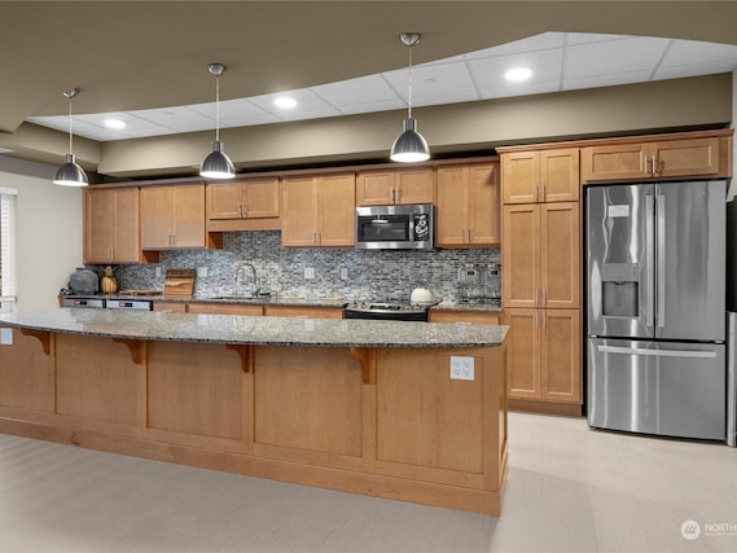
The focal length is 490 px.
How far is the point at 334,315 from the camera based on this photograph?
4992mm

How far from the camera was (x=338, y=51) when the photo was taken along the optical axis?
283cm

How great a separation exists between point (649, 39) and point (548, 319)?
2177 millimetres

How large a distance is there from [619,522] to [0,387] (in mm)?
4272

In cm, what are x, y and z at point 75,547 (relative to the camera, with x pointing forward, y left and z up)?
(218, 130, -120)

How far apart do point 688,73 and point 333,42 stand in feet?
9.35

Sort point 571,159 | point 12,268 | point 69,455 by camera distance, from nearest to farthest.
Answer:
point 69,455
point 571,159
point 12,268

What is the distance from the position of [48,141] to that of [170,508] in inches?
176

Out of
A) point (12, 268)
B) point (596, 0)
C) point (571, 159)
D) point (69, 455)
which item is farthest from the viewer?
point (12, 268)

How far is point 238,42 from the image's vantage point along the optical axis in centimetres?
265

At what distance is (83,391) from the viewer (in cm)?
340

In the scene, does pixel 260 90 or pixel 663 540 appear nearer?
pixel 663 540

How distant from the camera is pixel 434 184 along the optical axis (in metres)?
4.86

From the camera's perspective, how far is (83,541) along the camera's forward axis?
2.22 meters

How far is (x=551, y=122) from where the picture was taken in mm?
4226

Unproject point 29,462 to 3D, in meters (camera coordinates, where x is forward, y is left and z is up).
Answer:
(3.11, 2.16, -1.19)

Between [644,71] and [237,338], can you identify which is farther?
[644,71]

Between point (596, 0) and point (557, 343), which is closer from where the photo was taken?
point (596, 0)

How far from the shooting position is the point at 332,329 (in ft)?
9.41

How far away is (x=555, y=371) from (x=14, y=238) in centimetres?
588

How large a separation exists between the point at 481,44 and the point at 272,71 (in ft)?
4.25

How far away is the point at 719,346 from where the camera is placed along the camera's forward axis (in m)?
3.62

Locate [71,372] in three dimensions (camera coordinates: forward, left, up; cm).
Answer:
(345, 209, -67)
